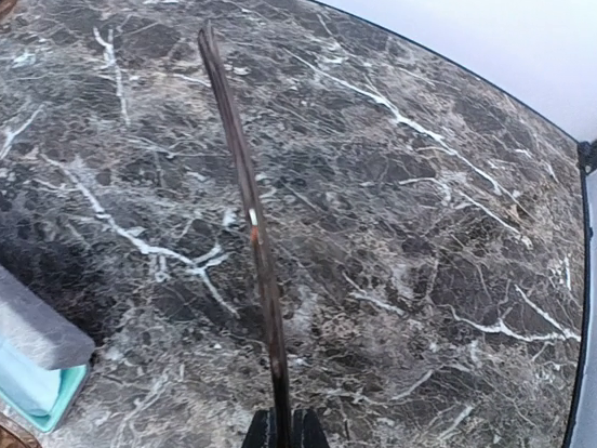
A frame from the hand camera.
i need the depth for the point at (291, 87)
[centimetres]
~35.7cm.
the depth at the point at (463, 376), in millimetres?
~275mm.
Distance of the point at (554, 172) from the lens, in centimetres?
~39.8cm.
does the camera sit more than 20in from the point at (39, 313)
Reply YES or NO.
NO.
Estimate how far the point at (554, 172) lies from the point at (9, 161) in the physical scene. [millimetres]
~612mm.
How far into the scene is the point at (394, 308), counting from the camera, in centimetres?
~28.8cm.
